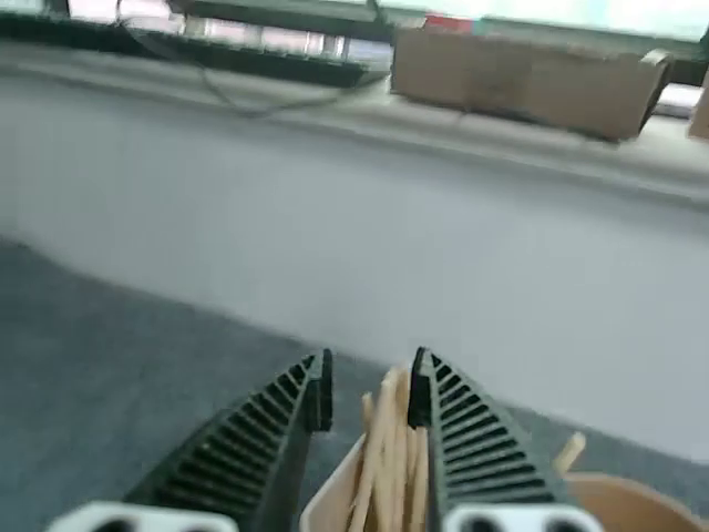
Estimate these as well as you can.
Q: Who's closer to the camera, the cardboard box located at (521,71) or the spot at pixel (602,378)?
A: The cardboard box located at (521,71)
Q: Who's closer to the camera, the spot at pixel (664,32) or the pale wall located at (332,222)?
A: The pale wall located at (332,222)
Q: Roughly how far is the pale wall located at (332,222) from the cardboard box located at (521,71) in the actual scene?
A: 21.5cm
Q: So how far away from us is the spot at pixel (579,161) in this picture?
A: 34.4cm
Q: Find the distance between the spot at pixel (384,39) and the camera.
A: 73.8cm
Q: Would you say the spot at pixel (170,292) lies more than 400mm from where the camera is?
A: Yes
